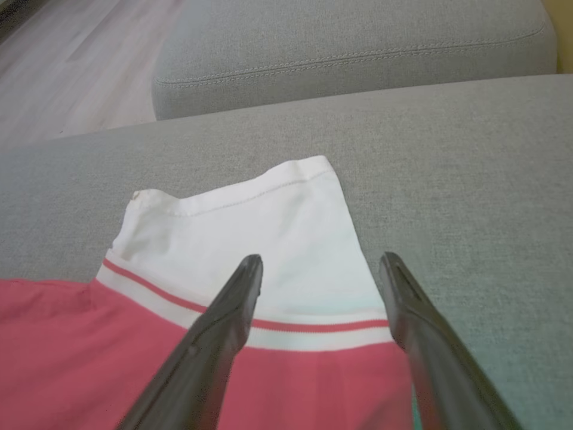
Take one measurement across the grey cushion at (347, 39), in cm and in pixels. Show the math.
True span ≈ 50.9 cm
Edge pixels: (156, 62), (547, 15)
Apparent span = √((547 - 156)² + (62 - 15)²) = 394 px
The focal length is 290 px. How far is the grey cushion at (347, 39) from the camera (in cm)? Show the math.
Distance = focal length · true span / apparent span = 290 · 50.9 / 394 = 37.5 cm
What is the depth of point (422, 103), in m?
0.23
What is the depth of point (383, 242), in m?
0.16
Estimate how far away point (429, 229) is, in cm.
16.2
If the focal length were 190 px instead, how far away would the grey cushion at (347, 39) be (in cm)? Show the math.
Distance = focal length · true span / apparent span = 190 · 50.9 / 394 = 24.5 cm
